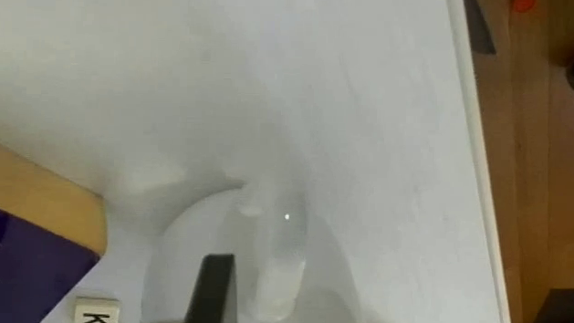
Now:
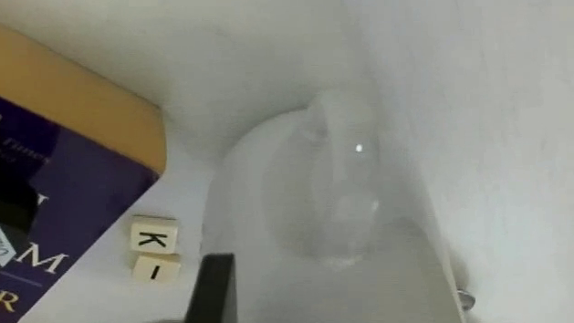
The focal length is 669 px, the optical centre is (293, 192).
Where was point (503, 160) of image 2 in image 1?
[412, 235]
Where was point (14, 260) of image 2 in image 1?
out of view
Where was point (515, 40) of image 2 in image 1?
[409, 131]
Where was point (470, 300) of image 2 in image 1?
out of view
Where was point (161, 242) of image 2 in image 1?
[104, 322]
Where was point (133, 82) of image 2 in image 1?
[77, 175]
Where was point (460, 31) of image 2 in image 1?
[362, 125]
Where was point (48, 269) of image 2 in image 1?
out of view
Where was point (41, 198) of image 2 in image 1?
out of view
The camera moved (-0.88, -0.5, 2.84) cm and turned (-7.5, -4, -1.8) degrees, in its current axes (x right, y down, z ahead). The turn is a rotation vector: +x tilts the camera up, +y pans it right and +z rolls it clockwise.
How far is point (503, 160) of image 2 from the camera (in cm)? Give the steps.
Same point in image 1: (412, 235)
Lens distortion: small
Without the rotation = (412, 235) rotated by (7.5, 4, 1.8) degrees = (461, 152)
Parallax in x = 461 − 503 = -42 px
Pixels from centre = 461 − 293 = 168 px
Depth = (focal length × move right − pixels from centre × move ahead) ÷ parallax = (669 × (-0.88) − 168 × 2.84) ÷ (-42) = (-588.72 − 477.12) ÷ (-42) = -1065.84 ÷ (-42) = 25.4 cm
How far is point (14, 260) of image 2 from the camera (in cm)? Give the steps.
Same point in image 1: out of view, so can't triangulate
Estimated depth ≈ 24.3 cm
